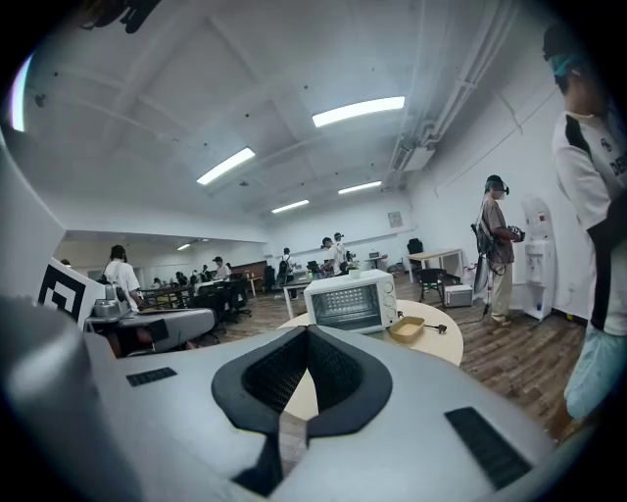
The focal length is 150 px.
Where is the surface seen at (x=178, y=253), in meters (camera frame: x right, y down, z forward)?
(-4.281, 0.028, 3.906)

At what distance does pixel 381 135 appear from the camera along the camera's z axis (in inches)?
96.86

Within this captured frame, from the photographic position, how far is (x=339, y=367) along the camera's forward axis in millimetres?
70

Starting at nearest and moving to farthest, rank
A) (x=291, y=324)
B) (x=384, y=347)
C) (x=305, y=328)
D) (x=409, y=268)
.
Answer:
(x=384, y=347) < (x=305, y=328) < (x=291, y=324) < (x=409, y=268)

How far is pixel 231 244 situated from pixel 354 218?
4.50m

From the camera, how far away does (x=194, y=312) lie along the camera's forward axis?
0.13 metres

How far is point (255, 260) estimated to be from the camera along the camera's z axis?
547.0 centimetres

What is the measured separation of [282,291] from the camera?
5190 millimetres

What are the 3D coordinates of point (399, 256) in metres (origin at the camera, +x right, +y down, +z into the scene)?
(2.998, 0.129, 4.559)

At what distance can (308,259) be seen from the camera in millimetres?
5266

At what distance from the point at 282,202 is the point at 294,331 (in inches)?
194.98

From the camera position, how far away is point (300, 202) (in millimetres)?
4118

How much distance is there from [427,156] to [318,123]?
8.726 feet

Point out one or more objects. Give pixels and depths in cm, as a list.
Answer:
- oven [352, 302]: 88.2 cm

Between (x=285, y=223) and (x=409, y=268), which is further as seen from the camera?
(x=285, y=223)

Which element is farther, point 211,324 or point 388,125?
point 388,125

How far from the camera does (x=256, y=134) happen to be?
224.0 cm

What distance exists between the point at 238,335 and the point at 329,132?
4.12 metres
